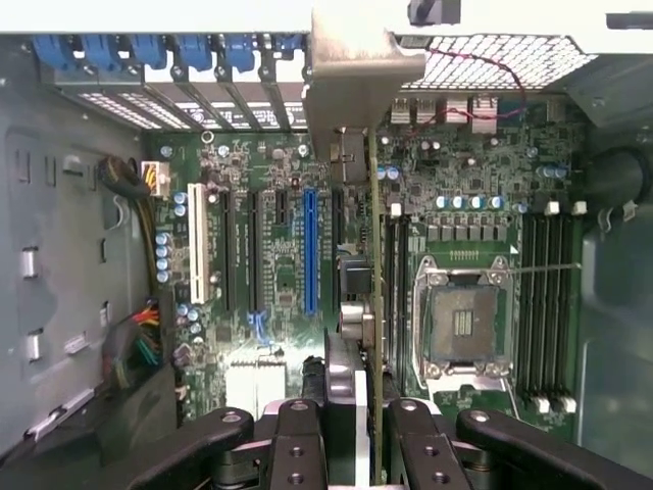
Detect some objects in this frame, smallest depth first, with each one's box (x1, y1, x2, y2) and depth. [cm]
- blue plastic clip: [175, 35, 212, 71], 17.1 cm
- blue plastic clip: [224, 35, 255, 74], 17.1 cm
- blue plastic clip: [81, 35, 122, 71], 17.2 cm
- blue plastic clip: [130, 35, 166, 69], 17.2 cm
- blue plastic clip: [33, 35, 77, 71], 17.2 cm
- white expansion slot: [188, 184, 209, 304], 28.4 cm
- cylindrical capacitor: [173, 192, 188, 204], 28.9 cm
- blue expansion slot: [303, 189, 318, 315], 29.1 cm
- cylindrical capacitor: [469, 196, 485, 209], 29.1 cm
- cylindrical capacitor: [156, 271, 170, 284], 29.1 cm
- cylindrical capacitor: [490, 196, 503, 209], 29.2 cm
- black memory slot: [332, 189, 345, 313], 29.4 cm
- black memory slot: [247, 191, 263, 312], 29.5 cm
- black memory slot: [219, 191, 237, 311], 29.7 cm
- green motherboard: [147, 103, 585, 439], 29.7 cm
- black memory slot: [396, 216, 409, 394], 30.5 cm

